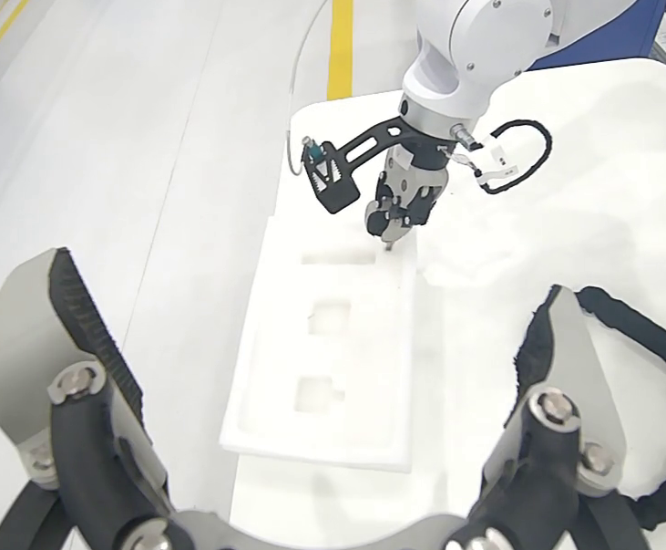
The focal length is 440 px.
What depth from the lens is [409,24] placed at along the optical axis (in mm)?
1784

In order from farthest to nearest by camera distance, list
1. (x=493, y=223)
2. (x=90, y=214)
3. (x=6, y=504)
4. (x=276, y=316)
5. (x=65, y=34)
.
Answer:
(x=65, y=34) > (x=90, y=214) > (x=6, y=504) > (x=493, y=223) > (x=276, y=316)

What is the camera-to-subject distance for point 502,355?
0.485 m

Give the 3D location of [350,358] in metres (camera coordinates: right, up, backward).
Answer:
(0.019, -0.092, -0.486)

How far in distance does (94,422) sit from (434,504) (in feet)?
1.388

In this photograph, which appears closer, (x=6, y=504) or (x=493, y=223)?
(x=493, y=223)

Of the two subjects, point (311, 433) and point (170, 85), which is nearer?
point (311, 433)

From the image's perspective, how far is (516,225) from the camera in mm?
561

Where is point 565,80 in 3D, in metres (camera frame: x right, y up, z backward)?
(0.359, 0.300, -0.663)

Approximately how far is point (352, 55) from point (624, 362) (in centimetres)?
165.8

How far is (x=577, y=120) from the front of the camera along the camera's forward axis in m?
0.620

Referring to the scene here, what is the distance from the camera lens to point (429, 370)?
49.4cm

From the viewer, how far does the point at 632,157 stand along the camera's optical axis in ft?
1.875

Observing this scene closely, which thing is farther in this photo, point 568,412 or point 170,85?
point 170,85

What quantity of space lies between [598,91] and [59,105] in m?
2.371

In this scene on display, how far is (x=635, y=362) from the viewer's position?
0.450 meters

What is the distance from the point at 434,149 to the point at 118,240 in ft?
4.699

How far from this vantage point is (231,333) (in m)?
1.249

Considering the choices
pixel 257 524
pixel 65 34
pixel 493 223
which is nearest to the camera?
pixel 257 524

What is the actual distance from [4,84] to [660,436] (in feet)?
10.573

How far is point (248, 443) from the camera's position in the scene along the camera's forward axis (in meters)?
0.450

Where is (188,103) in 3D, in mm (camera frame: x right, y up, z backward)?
(-630, 745, -1851)
